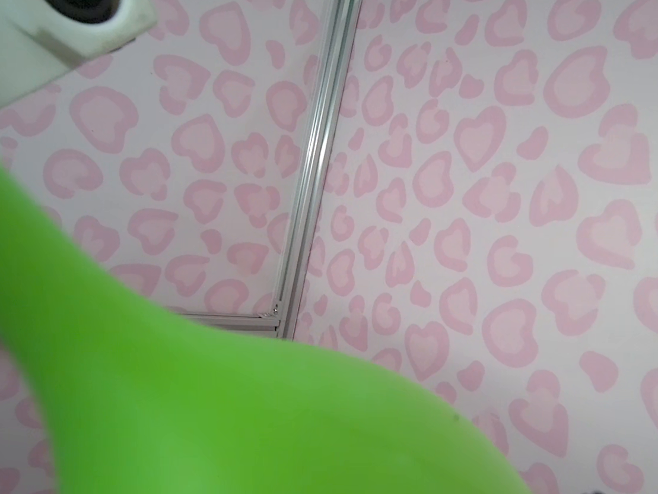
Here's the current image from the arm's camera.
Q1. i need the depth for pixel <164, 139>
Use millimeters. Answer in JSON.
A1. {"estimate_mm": 605}

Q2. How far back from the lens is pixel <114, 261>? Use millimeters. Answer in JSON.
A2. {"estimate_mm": 587}

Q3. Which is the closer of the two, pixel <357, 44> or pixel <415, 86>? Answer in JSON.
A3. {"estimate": "pixel <415, 86>"}

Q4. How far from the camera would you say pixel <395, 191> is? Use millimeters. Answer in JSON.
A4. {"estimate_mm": 597}

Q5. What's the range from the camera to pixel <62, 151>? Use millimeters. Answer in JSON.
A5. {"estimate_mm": 544}

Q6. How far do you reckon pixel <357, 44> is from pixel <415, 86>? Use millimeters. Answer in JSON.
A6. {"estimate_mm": 168}

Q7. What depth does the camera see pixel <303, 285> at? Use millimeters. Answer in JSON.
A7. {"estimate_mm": 725}

